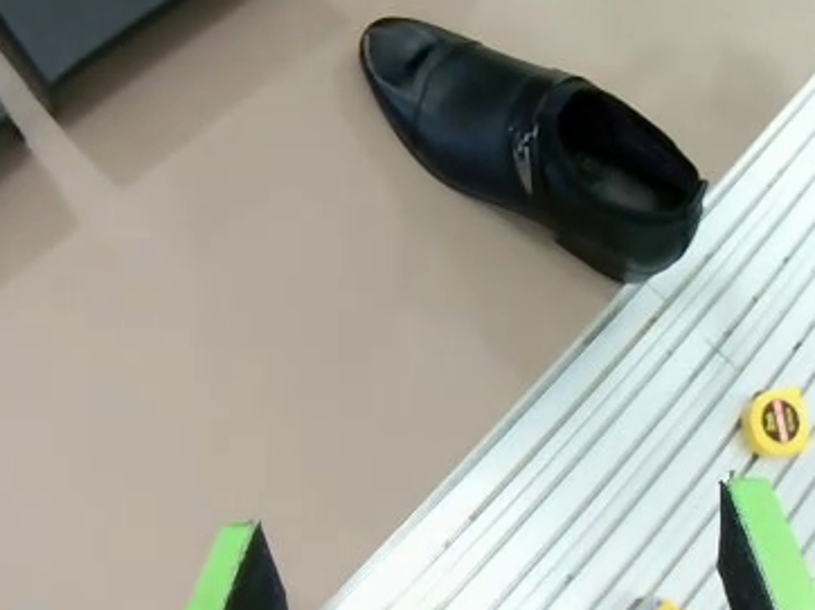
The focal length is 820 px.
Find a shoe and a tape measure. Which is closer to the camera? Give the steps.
Shoe: at (523, 138), depth ≈ 50.7 cm
Tape measure: at (775, 419), depth ≈ 69.1 cm
Comparison: 50.7 < 69.1
Answer: shoe
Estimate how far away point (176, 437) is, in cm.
47.7
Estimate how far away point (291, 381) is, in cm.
50.3
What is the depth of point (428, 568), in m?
0.614
